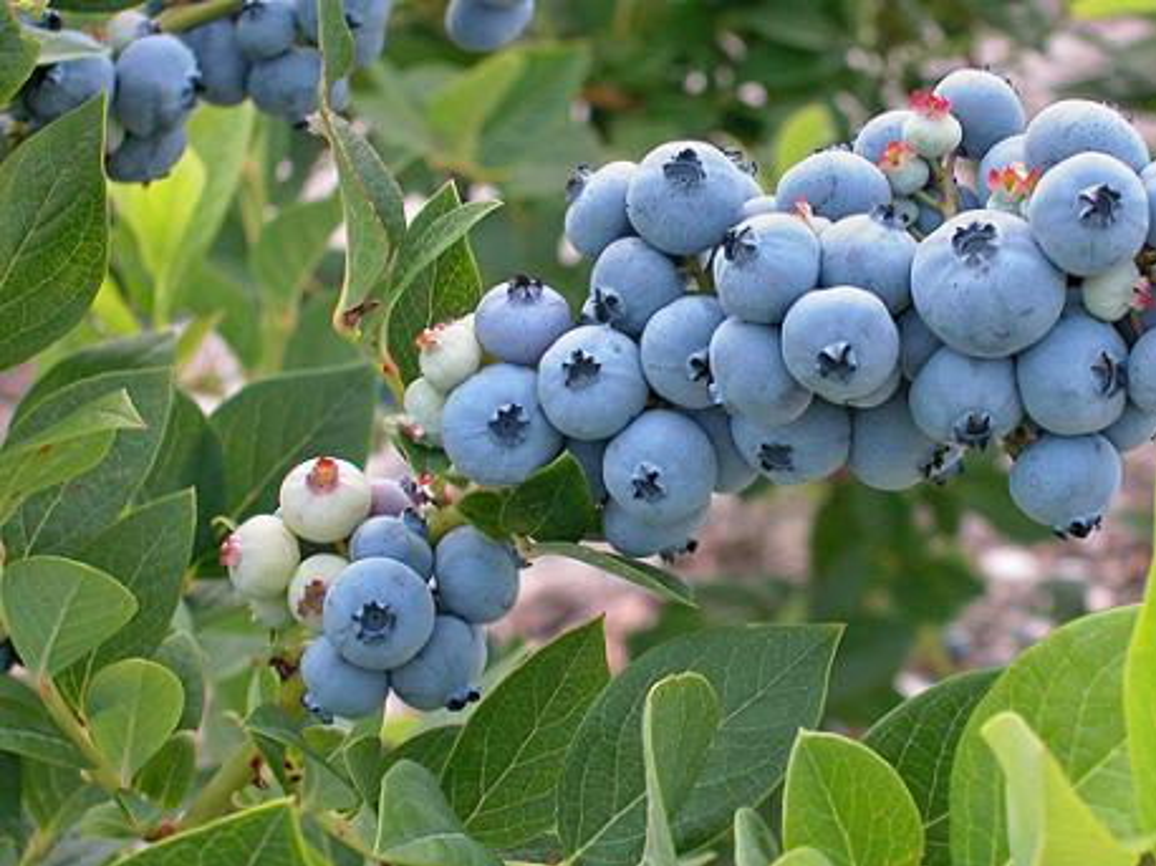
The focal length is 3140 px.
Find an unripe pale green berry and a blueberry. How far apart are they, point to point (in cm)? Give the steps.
Unripe pale green berry: pixel (324, 501), depth ≈ 39.3 cm
Blueberry: pixel (985, 284), depth ≈ 34.4 cm
Difference in the image plane ≈ 8.3 cm
Depth difference = 39.3 − 34.4 = 4.9 cm
Straight-line distance = √(difference in the image plane² + depth difference²) = √(8.3² + 4.9²) = 9.6 cm
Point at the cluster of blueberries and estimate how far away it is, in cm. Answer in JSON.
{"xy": [859, 314], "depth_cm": 35.0}
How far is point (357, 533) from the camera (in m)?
0.392
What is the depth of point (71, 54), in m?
0.418
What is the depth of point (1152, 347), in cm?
35.6
